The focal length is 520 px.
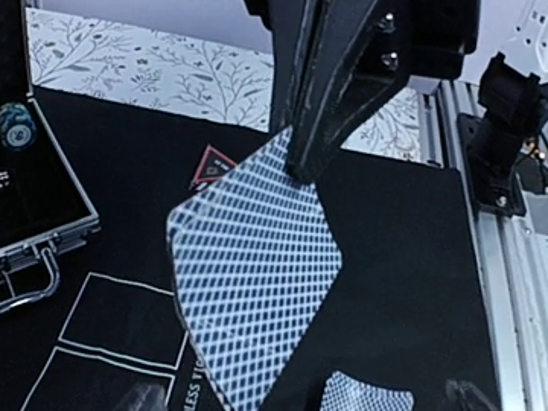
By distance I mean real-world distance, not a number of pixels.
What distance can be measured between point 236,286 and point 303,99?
64 millimetres

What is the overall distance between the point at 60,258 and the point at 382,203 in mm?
324

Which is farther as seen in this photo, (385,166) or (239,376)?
(385,166)

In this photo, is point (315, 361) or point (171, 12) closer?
point (315, 361)

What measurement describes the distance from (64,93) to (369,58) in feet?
1.675

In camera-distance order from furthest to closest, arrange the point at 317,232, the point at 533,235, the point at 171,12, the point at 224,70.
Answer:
the point at 171,12 → the point at 224,70 → the point at 533,235 → the point at 317,232

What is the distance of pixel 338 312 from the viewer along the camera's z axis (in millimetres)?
430

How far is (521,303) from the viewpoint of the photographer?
0.459 meters

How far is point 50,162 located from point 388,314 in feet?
1.141

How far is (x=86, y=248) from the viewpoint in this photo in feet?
1.432

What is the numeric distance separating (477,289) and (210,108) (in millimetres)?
370

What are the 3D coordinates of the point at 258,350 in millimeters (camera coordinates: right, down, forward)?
(-5, 42, 147)

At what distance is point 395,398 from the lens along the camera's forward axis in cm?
35.3

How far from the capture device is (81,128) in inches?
21.85

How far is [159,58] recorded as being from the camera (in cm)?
69.2

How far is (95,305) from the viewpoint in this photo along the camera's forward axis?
1.305 ft

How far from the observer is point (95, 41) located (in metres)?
0.704

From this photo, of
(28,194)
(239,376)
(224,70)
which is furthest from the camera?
(224,70)

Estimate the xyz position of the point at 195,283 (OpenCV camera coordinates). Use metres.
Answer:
(-0.019, 0.020, 0.127)

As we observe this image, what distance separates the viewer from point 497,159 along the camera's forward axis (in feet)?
1.910

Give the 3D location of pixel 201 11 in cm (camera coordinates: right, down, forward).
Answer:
(-11.9, -31.0, 79.0)

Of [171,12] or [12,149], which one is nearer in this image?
[12,149]

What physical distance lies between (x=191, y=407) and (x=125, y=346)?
69 millimetres
